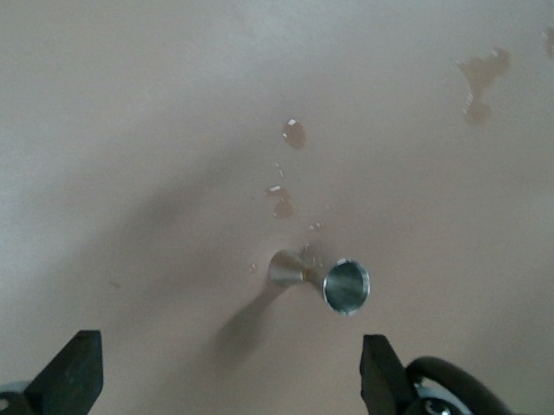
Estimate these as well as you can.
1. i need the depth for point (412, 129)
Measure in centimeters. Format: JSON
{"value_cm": 57.7}
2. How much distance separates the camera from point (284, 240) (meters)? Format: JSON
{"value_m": 0.497}
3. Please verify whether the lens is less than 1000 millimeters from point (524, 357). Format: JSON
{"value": true}
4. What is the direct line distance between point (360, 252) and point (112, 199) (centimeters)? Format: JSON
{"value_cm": 29.3}
